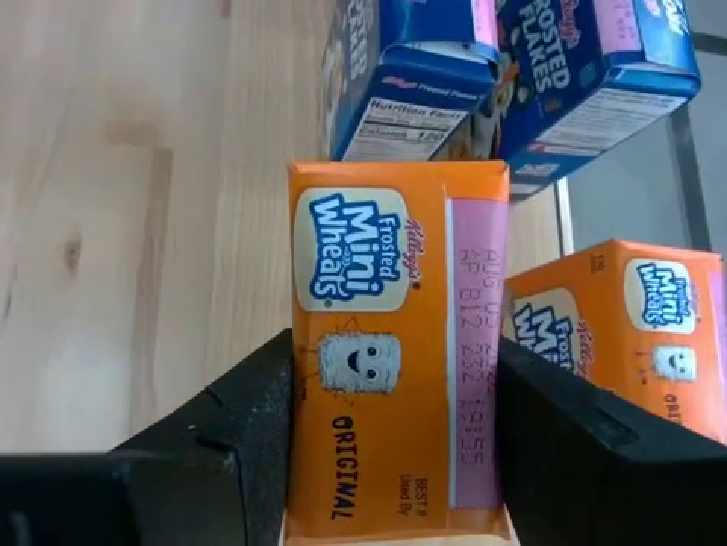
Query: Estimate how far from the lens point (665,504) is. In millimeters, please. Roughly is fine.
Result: 51 millimetres.
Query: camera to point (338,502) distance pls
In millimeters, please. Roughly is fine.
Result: 84 millimetres.
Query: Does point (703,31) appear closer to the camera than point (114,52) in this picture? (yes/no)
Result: No.
